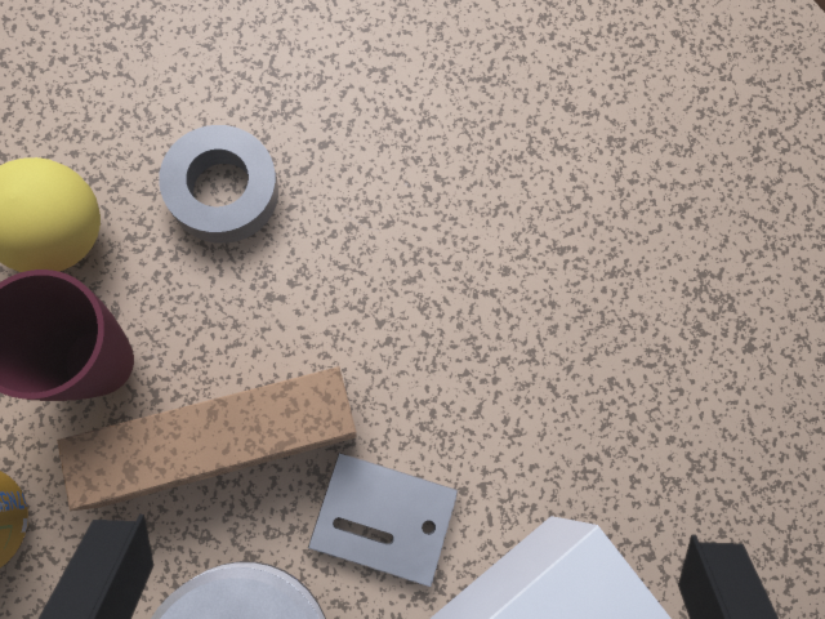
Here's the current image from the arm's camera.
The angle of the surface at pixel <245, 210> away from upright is 90 degrees.
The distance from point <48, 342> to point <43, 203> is 68 mm.
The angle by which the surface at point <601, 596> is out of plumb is 90 degrees.
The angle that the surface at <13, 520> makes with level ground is 90 degrees.
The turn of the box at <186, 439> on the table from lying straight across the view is 15 degrees.
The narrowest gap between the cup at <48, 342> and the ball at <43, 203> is 21 mm.
